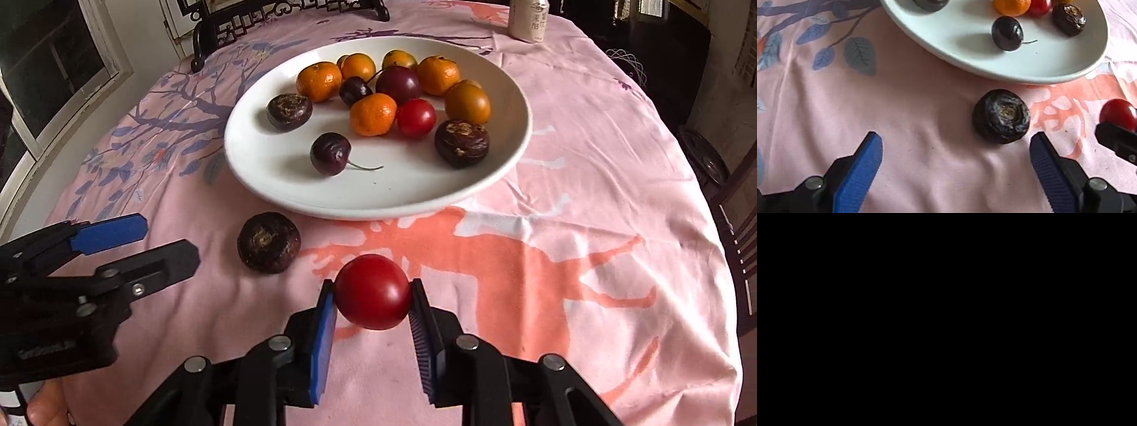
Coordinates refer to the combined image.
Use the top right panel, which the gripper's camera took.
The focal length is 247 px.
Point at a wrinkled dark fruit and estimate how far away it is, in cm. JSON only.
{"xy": [1001, 116], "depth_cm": 16.4}
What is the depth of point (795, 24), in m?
0.200
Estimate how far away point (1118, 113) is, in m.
0.142
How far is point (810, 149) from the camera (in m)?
0.141
